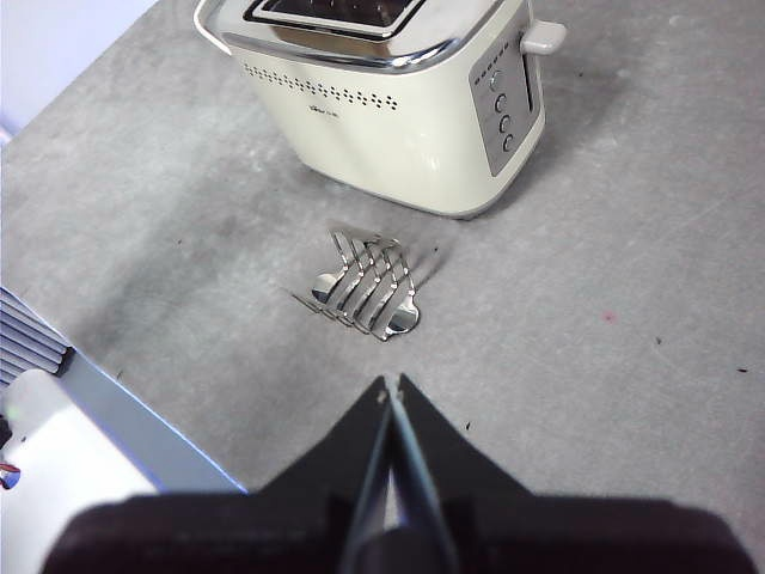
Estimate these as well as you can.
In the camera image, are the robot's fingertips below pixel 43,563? no
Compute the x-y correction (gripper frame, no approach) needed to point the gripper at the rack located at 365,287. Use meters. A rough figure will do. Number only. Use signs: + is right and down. [-0.02, 0.11]
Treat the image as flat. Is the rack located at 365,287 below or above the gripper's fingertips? above
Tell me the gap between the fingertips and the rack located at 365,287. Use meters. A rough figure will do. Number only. 0.37
